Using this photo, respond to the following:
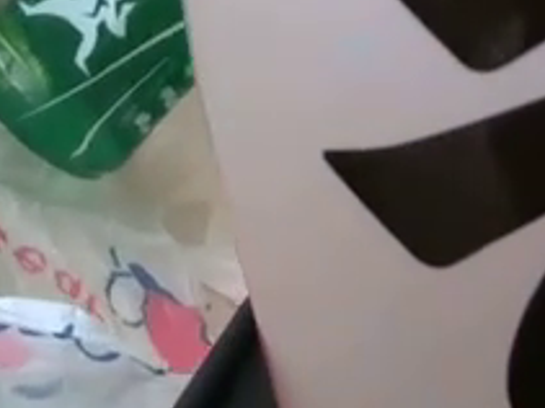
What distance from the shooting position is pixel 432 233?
0.060 metres

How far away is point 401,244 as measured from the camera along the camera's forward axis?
62mm

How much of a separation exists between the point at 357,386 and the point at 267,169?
0.020 metres

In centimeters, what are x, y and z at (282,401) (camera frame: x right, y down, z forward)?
(0.1, 1.9, 8.1)

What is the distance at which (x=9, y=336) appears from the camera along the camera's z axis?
18.6 centimetres

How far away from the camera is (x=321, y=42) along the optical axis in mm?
59

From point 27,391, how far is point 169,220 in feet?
0.662

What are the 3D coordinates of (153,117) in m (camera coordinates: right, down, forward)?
(-0.040, -0.030, 0.321)

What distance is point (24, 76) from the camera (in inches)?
12.06

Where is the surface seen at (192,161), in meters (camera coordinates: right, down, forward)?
(-0.033, -0.018, 0.388)

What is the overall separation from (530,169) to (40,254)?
270 mm

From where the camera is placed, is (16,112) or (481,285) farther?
(16,112)

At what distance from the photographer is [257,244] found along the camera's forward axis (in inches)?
2.84

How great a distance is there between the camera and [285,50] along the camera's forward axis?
61mm

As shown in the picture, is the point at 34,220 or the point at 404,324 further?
the point at 34,220

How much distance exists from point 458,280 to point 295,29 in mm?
21

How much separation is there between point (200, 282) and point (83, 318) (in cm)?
18.4

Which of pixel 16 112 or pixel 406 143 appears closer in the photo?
pixel 406 143

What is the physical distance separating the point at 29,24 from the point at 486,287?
0.882ft

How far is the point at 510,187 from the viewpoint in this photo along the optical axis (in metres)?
0.057

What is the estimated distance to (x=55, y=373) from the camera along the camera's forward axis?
0.190 meters
